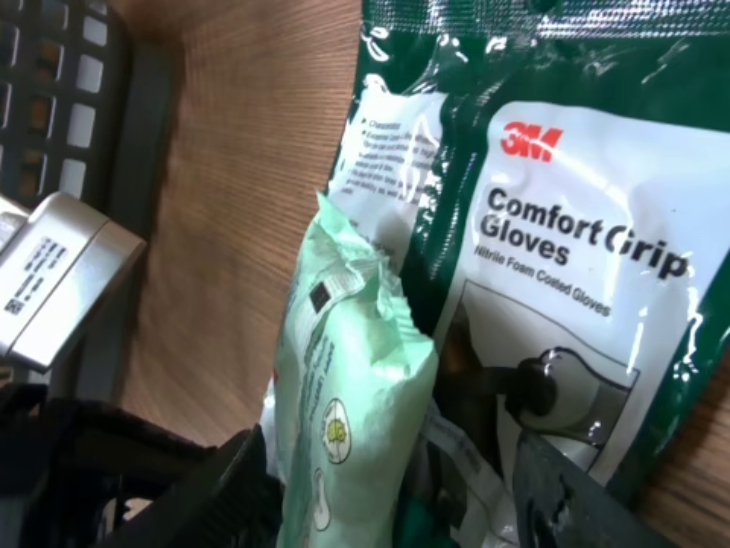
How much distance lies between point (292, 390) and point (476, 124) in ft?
0.28

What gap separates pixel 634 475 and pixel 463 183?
0.08 m

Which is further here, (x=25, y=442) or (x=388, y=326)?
(x=25, y=442)

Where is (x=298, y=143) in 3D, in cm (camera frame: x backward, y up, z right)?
(-22.3, 5.8, -2.9)

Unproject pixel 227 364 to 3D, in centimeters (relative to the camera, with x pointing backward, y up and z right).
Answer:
(-25.4, -4.6, -6.9)

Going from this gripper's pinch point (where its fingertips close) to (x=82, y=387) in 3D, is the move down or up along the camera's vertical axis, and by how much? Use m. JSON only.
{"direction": "down", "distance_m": 0.050}

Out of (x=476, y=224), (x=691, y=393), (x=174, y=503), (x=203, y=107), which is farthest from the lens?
(x=203, y=107)

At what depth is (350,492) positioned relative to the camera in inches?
4.06

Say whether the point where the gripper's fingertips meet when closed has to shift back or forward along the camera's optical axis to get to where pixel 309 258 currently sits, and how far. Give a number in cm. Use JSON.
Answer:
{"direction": "forward", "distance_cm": 4.4}

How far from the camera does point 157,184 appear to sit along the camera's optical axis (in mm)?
363

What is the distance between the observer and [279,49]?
24.5 centimetres

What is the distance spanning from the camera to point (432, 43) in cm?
14.7

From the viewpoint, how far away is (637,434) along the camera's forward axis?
0.09 metres

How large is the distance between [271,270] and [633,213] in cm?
16.5

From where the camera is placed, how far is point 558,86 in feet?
0.37

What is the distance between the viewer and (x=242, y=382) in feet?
0.79

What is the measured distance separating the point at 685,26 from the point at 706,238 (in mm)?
43

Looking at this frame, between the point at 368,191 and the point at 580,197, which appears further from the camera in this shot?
the point at 368,191

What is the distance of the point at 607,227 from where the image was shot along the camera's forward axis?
9.9 cm

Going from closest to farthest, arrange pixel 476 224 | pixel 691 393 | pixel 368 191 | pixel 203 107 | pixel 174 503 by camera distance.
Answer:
1. pixel 174 503
2. pixel 691 393
3. pixel 476 224
4. pixel 368 191
5. pixel 203 107

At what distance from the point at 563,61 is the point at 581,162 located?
27mm

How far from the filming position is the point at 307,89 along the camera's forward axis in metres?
0.22

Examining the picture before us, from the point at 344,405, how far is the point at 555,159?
71 millimetres

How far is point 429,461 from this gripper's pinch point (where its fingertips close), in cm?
4.3

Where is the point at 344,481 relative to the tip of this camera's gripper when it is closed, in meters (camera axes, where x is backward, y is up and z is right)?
(-0.008, -0.009, -0.009)

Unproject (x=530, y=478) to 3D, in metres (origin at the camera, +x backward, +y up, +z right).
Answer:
(-0.082, -0.035, 0.028)

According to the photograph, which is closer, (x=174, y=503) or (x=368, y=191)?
(x=174, y=503)
